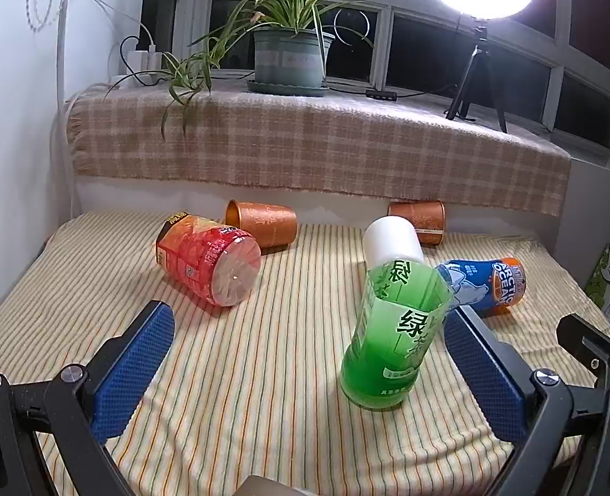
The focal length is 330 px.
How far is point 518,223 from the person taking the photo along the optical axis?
555mm

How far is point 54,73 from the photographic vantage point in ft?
1.20

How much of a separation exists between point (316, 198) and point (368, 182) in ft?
0.29

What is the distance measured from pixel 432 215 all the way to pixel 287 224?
226 millimetres

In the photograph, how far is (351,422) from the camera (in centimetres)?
24.3

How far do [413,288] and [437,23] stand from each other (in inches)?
49.92

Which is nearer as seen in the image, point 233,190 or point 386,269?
point 386,269

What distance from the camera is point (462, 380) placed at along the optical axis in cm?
28.0

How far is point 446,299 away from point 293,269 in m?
0.24

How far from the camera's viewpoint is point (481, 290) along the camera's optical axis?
33.3cm

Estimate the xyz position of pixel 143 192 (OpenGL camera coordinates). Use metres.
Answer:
(-0.273, 0.088, -0.495)

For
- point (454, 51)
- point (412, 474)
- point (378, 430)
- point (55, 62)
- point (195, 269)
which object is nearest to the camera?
point (412, 474)

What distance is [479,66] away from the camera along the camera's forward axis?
0.48 meters

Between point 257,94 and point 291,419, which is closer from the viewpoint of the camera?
point 291,419

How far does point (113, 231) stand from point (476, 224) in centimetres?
63.1

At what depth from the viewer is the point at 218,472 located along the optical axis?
0.19 m

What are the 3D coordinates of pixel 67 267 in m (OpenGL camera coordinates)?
(-0.319, -0.036, -0.352)

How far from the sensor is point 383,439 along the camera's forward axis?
22.8 centimetres

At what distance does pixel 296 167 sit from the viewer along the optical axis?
479 millimetres

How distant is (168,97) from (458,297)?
478 millimetres

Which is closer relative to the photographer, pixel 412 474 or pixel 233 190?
pixel 412 474

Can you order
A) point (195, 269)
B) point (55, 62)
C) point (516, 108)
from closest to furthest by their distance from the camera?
point (195, 269), point (55, 62), point (516, 108)

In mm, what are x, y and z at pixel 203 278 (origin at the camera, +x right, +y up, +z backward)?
(-99, -31, -307)
